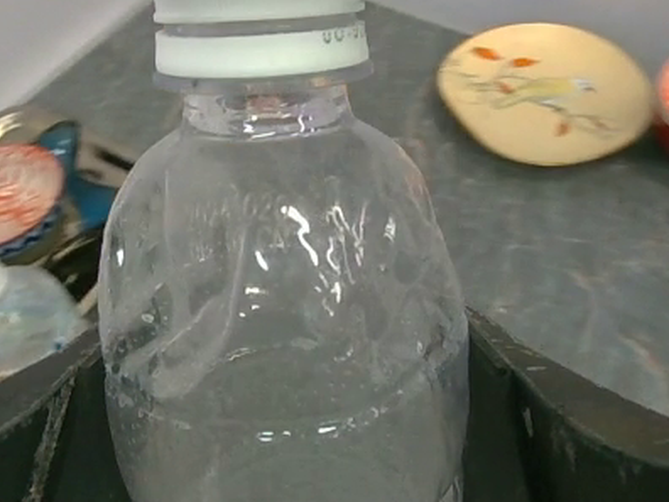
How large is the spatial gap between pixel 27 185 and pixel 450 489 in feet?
1.922

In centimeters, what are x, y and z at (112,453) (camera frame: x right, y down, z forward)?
(-3.7, 3.4, 11.0)

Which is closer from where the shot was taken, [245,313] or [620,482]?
[620,482]

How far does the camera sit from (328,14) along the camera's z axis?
0.086m

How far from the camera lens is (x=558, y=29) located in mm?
706

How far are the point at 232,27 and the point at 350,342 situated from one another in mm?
44

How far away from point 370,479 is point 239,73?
0.192 ft

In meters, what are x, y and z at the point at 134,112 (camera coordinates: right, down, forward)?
(-0.215, -0.149, 0.697)

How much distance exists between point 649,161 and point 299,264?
624 mm

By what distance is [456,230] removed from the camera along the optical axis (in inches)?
23.30

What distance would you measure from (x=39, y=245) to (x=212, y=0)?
0.534 metres

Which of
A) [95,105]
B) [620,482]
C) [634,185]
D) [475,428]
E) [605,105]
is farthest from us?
[95,105]

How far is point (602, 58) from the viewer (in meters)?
0.683

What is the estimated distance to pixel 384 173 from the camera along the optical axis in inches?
3.91

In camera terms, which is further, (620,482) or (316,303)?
(316,303)

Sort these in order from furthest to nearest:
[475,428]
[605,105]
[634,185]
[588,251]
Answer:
[605,105] → [634,185] → [588,251] → [475,428]

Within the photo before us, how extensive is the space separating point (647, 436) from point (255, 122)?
6.2cm

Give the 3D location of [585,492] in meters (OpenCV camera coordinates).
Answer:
(0.027, 0.026, 0.073)

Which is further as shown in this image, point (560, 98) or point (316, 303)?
point (560, 98)

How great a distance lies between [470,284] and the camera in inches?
22.05

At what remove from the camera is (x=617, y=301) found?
0.545m

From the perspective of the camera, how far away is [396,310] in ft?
0.303

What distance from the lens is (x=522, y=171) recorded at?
2.059ft
